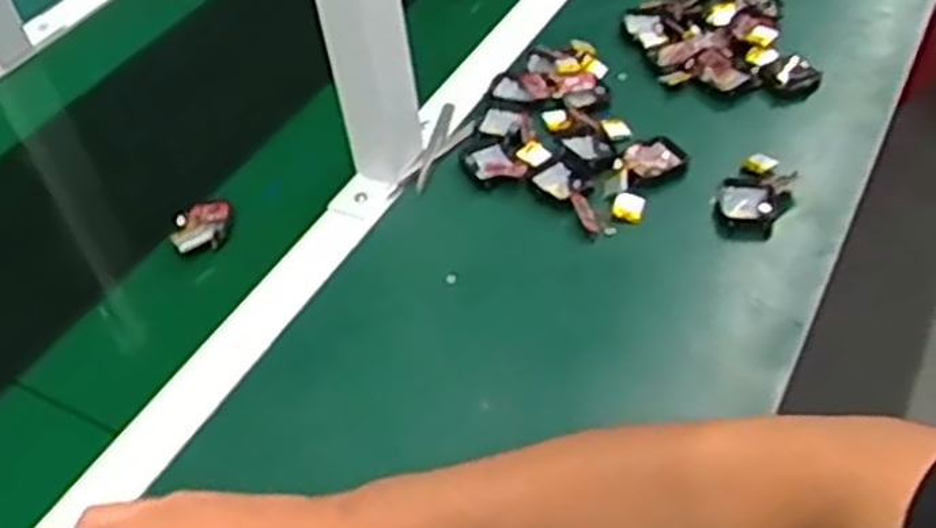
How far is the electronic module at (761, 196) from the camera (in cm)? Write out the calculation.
Edges: (773, 157), (729, 232)
Real size ≈ 6.1 cm
Size in pixels = √((773 - 729)² + (232 - 157)²) = 87 px
Focal length ≈ 930 px
Distance from the camera = focal length · real size / size in pixels = 930 · 6.1 / 87 = 65.2 cm
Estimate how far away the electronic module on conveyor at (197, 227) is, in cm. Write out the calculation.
Edges: (169, 235), (229, 235)
Real size ≈ 4.4 cm
Size in pixels = 229 - 169 = 60 px
Distance from the camera = focal length · real size / size in pixels = 930 · 4.4 / 60 = 68.2 cm
